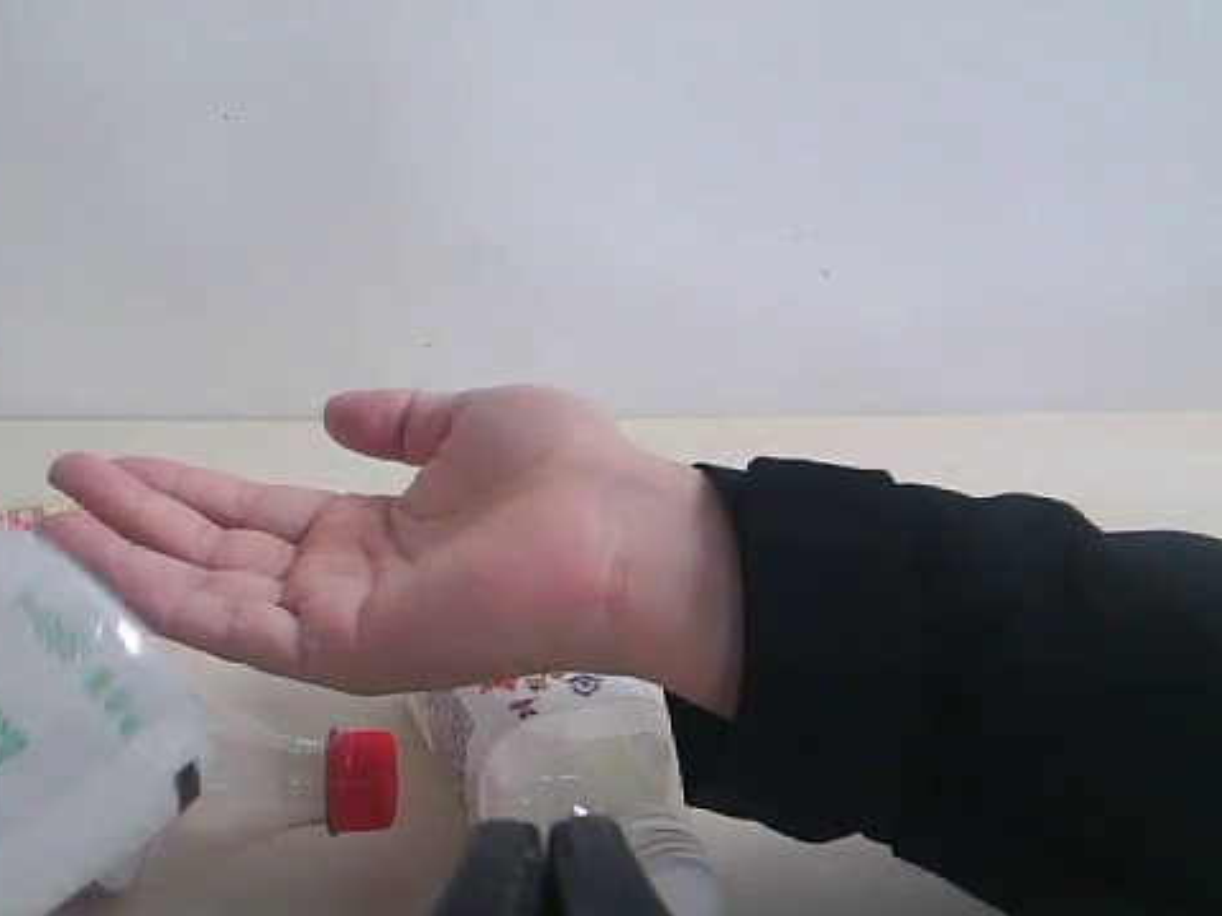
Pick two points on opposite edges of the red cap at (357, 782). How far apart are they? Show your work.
Physical span: about 2.1 cm
Edge pixels: (325, 782), (399, 782)
Span in the image = 399 - 325 = 74 px
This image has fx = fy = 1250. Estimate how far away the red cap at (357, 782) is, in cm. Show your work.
Depth = focal length * physical span / span in the image = 1250 * 2.1 / 74 = 35.5 cm
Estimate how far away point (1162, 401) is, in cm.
67.1
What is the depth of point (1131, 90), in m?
0.581
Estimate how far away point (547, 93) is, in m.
0.594
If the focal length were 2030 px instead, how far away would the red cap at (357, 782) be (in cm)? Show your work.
Depth = focal length * physical span / span in the image = 2030 * 2.1 / 74 = 57.6 cm
